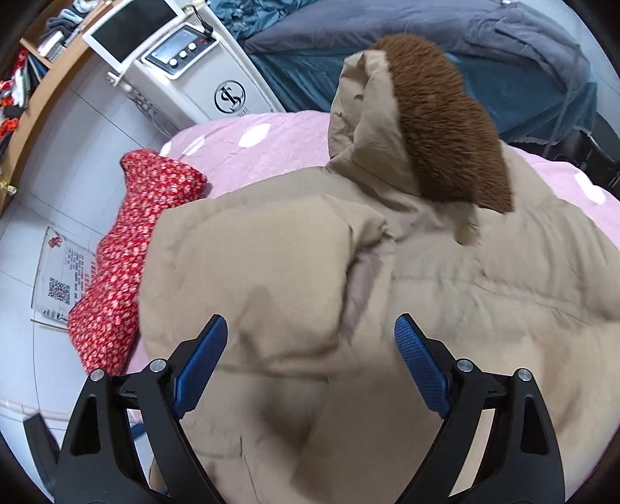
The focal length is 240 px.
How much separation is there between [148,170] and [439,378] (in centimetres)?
47.3

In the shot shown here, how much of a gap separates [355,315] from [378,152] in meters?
0.121

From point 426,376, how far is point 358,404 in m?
0.086

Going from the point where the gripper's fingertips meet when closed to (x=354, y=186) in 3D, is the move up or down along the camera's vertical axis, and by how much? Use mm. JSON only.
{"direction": "up", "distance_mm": 99}

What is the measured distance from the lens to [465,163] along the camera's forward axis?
13.2cm

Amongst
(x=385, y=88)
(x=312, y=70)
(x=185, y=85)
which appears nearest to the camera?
(x=385, y=88)

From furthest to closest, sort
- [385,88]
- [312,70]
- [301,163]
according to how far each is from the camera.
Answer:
1. [312,70]
2. [301,163]
3. [385,88]

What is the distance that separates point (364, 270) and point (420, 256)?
1.96 inches

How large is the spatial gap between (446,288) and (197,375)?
17.0 centimetres

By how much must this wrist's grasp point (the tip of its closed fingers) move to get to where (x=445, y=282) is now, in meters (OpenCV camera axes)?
(0.104, -0.013, 0.031)

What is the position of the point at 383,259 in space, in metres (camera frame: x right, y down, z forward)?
(0.059, 0.006, 0.182)

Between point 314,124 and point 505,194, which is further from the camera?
point 314,124

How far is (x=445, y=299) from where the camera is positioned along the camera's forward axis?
0.156 metres

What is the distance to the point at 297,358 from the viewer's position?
5.87 inches

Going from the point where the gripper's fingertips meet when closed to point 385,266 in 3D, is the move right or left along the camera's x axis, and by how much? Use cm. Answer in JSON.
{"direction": "right", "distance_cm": 5.9}

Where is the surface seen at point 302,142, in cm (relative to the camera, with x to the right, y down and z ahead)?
(-0.9, -14.7, 30.0)

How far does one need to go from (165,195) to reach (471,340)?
426 mm

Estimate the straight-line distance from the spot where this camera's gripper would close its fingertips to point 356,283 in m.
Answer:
0.056

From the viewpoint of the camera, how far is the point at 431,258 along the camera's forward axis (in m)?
0.175

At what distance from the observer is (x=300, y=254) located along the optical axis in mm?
150

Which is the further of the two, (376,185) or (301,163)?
(301,163)

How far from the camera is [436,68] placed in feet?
0.356

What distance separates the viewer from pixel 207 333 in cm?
9.3

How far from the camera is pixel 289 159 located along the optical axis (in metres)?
0.292

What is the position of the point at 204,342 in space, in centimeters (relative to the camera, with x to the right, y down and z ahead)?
(-4.3, 3.7, 8.7)

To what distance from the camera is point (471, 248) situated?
0.158 meters
